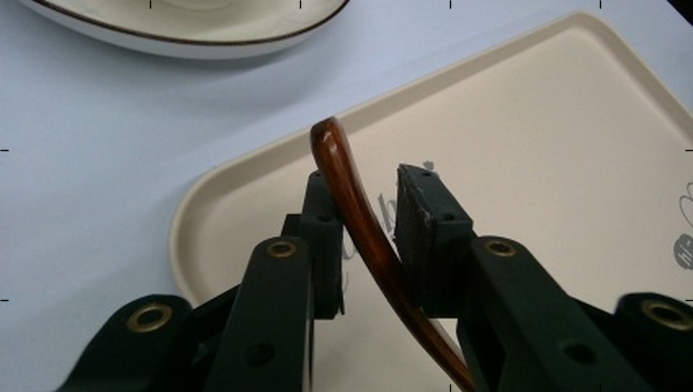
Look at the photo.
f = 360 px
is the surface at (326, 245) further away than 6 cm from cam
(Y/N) Y
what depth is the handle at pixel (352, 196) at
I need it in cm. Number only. 8.6
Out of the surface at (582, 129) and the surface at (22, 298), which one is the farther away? surface at (582, 129)
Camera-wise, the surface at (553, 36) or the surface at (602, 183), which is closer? surface at (602, 183)
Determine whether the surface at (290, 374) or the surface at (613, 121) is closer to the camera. surface at (290, 374)
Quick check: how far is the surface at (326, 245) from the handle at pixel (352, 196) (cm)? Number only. 1.4
